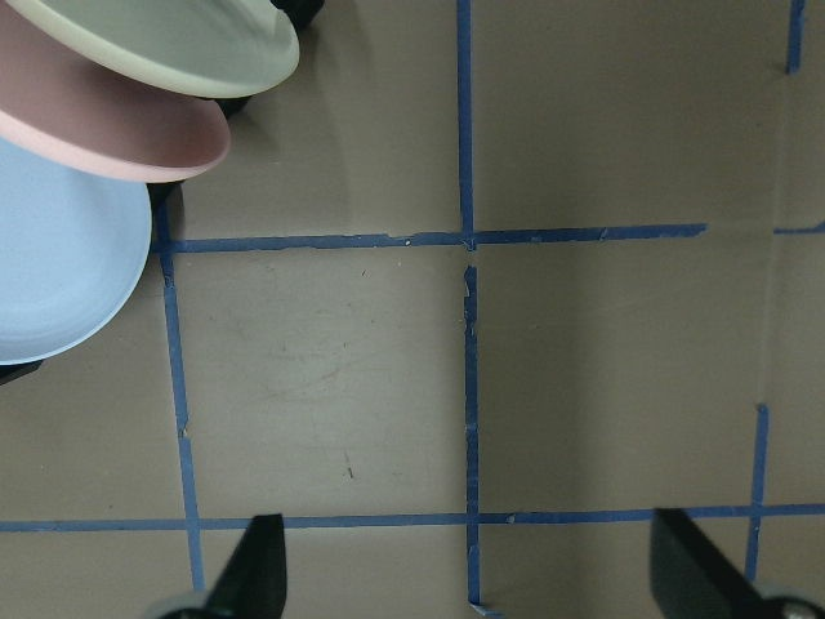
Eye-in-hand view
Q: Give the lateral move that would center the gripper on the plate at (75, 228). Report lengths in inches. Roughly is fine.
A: 11 inches left, more or less.
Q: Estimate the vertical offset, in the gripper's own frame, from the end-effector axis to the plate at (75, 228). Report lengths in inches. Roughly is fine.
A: The gripper should go 3 inches up.
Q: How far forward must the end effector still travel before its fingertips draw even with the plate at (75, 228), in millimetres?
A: Roughly 295 millimetres.
